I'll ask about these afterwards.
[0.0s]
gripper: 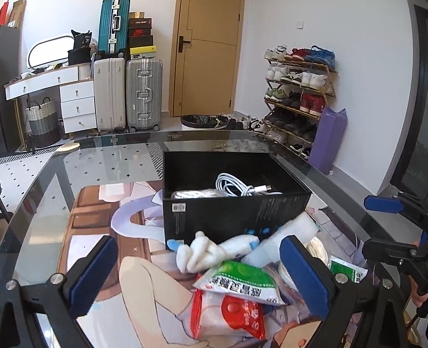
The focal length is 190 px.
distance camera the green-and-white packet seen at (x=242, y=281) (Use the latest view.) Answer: 0.161 meters
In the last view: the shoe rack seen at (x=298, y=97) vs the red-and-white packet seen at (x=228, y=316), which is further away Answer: the shoe rack
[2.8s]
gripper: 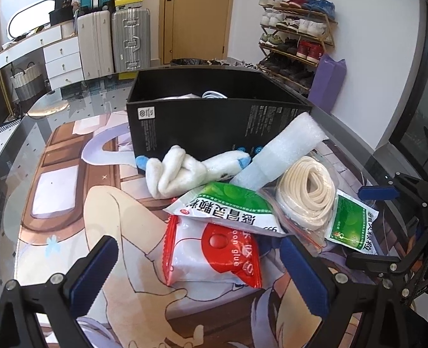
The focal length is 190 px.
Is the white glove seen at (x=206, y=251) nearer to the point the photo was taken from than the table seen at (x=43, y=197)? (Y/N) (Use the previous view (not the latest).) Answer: Y
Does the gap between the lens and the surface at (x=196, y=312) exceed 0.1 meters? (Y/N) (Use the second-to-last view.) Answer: Y
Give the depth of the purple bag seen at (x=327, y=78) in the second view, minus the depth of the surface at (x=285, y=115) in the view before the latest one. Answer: -0.651 meters
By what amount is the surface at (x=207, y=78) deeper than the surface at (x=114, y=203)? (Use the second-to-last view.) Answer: 2.058 meters
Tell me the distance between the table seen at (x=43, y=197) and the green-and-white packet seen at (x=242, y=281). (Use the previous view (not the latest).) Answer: 0.350 meters
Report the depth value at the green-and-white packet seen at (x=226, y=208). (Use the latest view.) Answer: 0.136 meters
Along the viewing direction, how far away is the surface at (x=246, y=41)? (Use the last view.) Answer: 1.941 meters
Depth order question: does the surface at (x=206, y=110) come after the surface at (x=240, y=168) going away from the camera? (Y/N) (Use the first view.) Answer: Y
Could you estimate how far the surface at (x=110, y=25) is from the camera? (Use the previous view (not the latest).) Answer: 1.161 meters
